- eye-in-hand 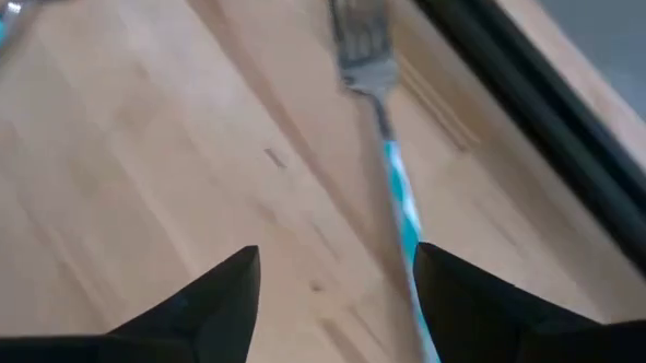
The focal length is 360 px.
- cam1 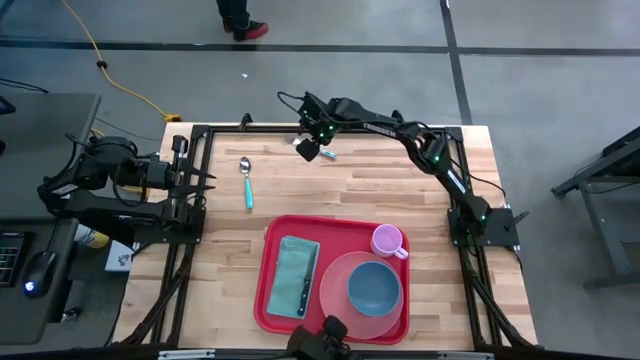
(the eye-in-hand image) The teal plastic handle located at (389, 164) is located 8.4 cm from the end effector's fingertips.
